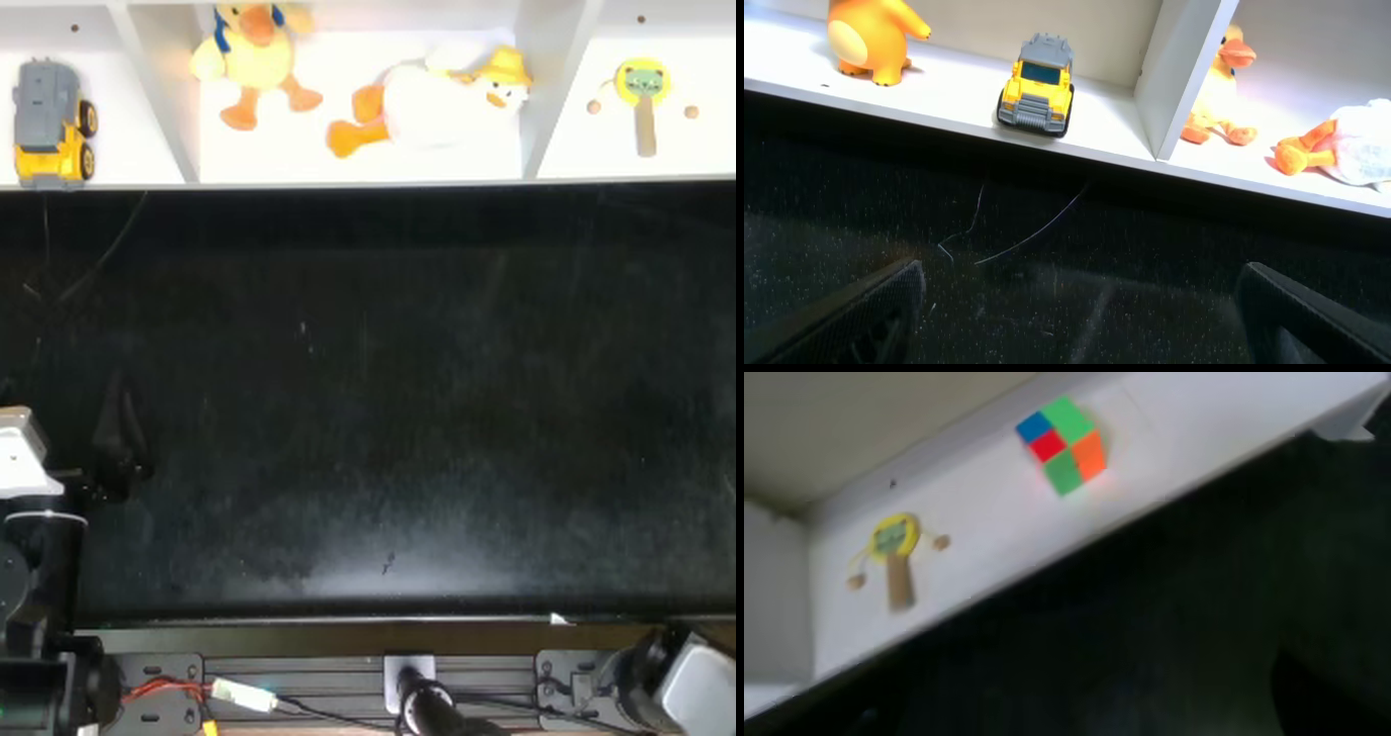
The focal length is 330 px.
lens-to-truck at [1037, 96] distance	26 centimeters.
distance camera to the surface at [947, 79]	36 centimeters.
depth to the surface at [921, 176]	37 centimeters.
the truck at [1037, 96] → the surface at [887, 314] length	21 centimeters.
